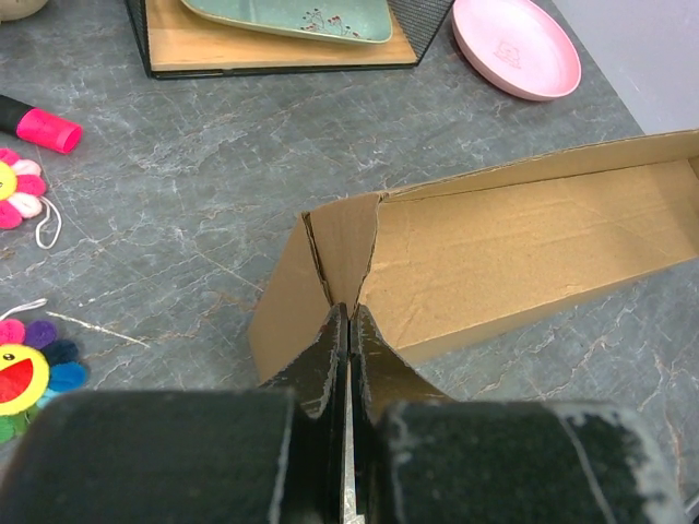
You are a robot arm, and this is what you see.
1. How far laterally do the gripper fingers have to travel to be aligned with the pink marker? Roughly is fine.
left 24 cm
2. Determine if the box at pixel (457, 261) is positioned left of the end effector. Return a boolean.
false
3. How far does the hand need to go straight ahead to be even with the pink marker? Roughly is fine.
19 cm
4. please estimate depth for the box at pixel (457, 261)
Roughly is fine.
19 cm
